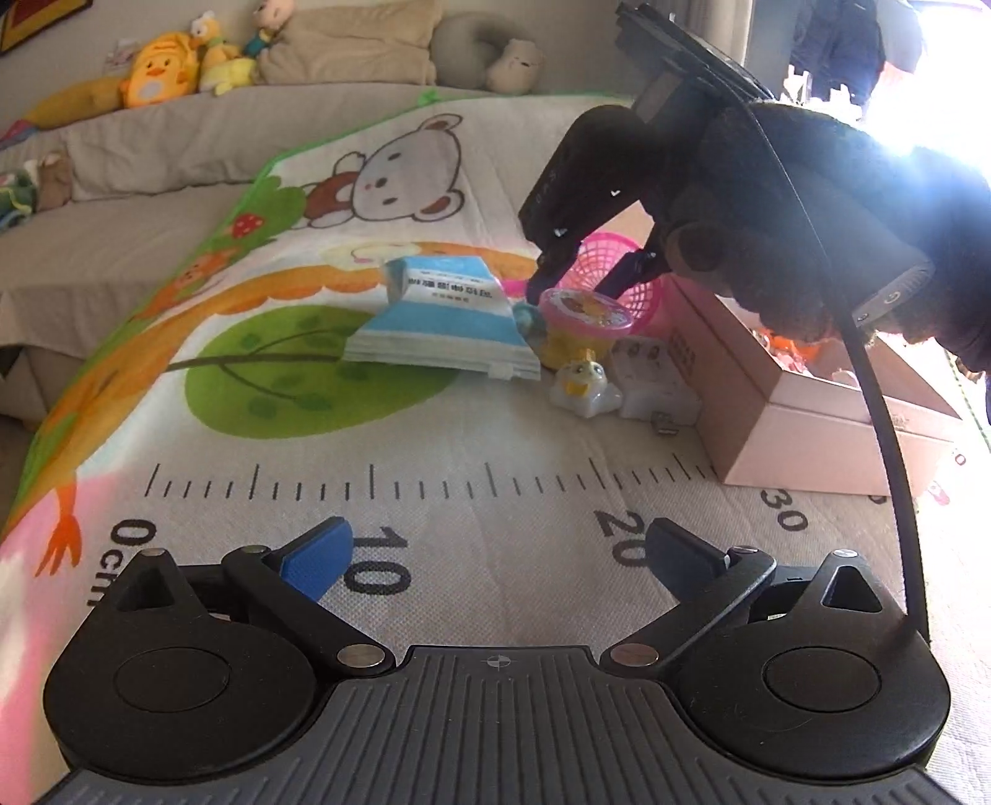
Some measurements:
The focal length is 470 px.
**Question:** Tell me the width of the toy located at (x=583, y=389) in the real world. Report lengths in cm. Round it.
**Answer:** roughly 3 centimeters

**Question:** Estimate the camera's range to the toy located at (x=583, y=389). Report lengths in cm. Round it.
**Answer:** roughly 23 centimeters

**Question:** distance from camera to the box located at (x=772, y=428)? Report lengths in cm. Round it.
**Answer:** roughly 19 centimeters

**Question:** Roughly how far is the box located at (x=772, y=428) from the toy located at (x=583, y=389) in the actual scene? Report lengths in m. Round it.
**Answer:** roughly 0.10 meters

